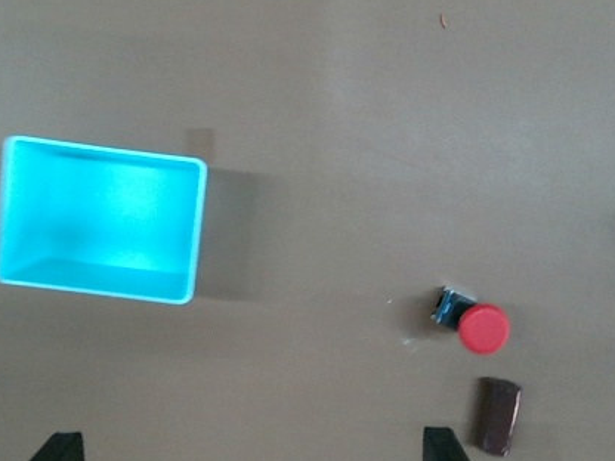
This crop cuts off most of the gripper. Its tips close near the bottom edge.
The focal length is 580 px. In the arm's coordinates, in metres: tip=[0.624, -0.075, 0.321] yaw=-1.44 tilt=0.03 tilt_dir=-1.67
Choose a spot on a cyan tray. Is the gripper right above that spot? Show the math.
Cyan tray: pixel (99, 222)
Going straight down, the gripper lands at: (270, 261)
Error right in the image ≈ -0.147 m
Error up in the image ≈ 0.038 m
Image right, in the arm's axes = (cos(yaw), sin(yaw)) = (cos(-1.44), sin(-1.44)) = (0.130, -0.991)
Image up, in the arm's axes = (-sin(yaw), cos(yaw)) = (0.991, 0.130)
Move = error right × image right + error up × image up = -0.147 × (0.130, -0.991) + 0.038 × (0.991, 0.130) = (0.019, 0.151) m
Goal = tip + move = (0.624, -0.075) + (0.019, 0.151) = (0.643, 0.076) m
Length of the move = √(0.019² + 0.151²) = 0.152 m
Lined up (within 0.02 m)? 0.152 ≥ 0.02, so no
